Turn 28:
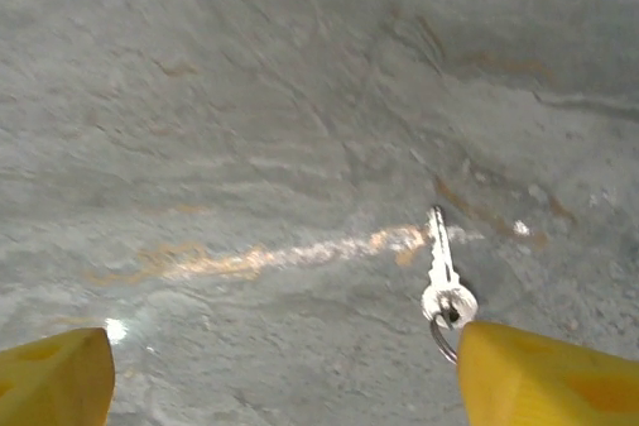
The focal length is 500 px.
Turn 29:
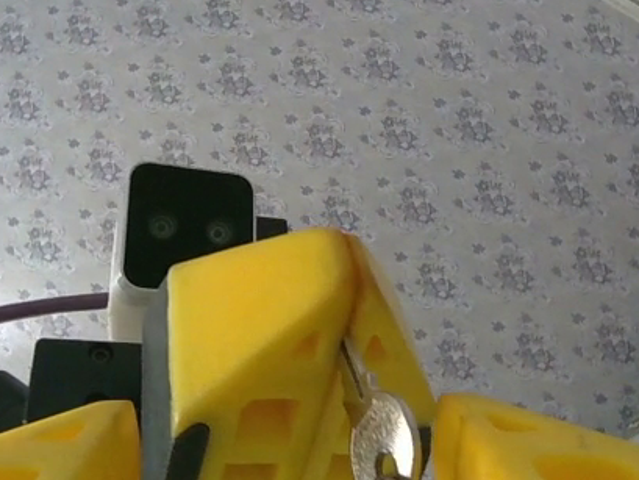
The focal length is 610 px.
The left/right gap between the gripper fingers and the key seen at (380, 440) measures 14 millimetres right.
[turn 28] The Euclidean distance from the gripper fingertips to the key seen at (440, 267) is 75 millimetres.
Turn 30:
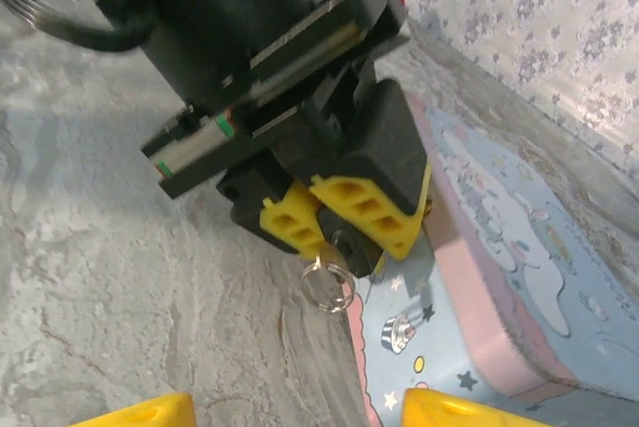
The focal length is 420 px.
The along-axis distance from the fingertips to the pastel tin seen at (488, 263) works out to 71 millimetres.
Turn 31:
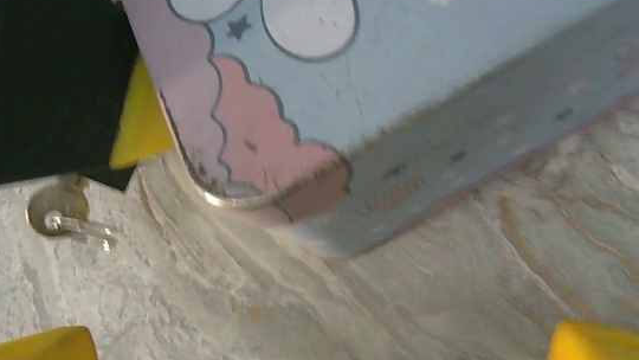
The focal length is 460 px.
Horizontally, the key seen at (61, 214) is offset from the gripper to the left.
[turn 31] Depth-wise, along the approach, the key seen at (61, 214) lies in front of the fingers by 49 millimetres.
